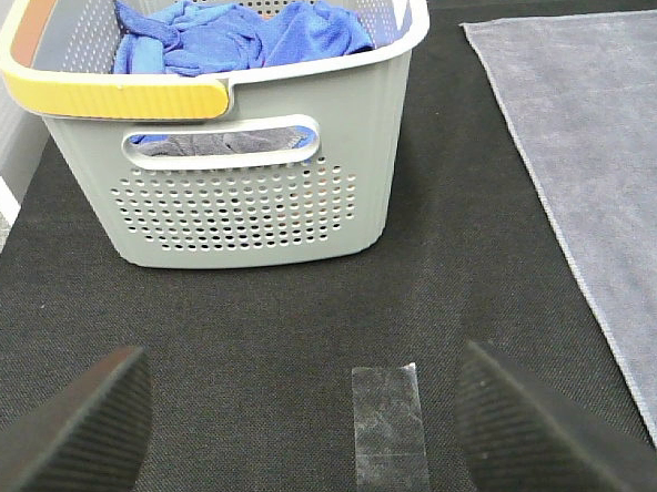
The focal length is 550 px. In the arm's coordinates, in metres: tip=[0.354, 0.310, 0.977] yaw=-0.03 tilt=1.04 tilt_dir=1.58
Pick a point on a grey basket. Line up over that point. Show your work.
Grey basket: at (238, 209)
Spot straight below the gripper: below the picture
Gap right in the picture ≈ -0.053 m
Gap up in the picture ≈ 0.212 m
Picture right, in the arm's axes = (cos(yaw), sin(yaw)) = (cos(-0.03), sin(-0.03)) = (1.000, -0.030)
Picture up, in the arm's axes = (-sin(yaw), cos(yaw)) = (0.030, 1.000)
Move = gap right · picture right + gap up · picture up = -0.053 · (1.000, -0.030) + 0.212 · (0.030, 1.000) = (-0.047, 0.214) m
New position = tip + move = (0.354, 0.310) + (-0.047, 0.214) = (0.307, 0.524) m
Length of the move = √((-0.047)² + 0.214²) = 0.219 m
Lined up already (within 0.02 m)? 0.219 ≥ 0.02, so no
